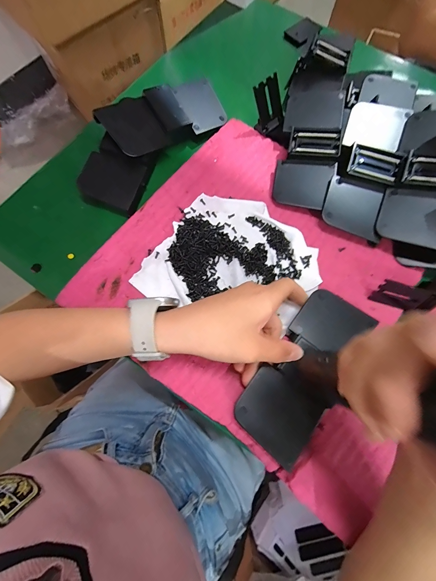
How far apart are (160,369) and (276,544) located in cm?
83.6

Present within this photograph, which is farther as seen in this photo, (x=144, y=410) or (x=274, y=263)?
(x=144, y=410)

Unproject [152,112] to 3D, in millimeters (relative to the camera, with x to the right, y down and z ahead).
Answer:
(-81, -222, 335)

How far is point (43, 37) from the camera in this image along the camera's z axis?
3.414 ft

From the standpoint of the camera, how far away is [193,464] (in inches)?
15.54

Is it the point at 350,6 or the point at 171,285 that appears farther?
the point at 350,6

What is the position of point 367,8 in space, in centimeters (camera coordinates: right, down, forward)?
(56.0, -105.5, 100.8)

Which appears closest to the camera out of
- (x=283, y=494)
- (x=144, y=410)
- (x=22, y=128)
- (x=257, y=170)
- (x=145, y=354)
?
(x=145, y=354)

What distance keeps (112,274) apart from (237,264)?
143 millimetres

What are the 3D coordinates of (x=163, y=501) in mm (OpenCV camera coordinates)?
(-59, 230, 293)

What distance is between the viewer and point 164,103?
339 mm

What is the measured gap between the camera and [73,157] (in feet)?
1.113

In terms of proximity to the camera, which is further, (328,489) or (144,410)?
(144,410)

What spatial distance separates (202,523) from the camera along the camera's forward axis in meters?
0.357

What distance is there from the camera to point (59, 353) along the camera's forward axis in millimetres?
246

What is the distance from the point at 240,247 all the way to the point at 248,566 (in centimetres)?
89.4

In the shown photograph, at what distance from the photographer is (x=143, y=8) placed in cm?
110.3

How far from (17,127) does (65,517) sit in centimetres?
173.9

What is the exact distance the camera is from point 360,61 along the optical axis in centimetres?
41.8

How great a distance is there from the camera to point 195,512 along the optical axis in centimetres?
35.7

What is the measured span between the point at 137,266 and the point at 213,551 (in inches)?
14.97

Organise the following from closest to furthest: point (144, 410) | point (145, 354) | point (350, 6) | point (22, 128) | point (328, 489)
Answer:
point (145, 354), point (328, 489), point (144, 410), point (350, 6), point (22, 128)

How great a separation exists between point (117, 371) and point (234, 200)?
0.423 m
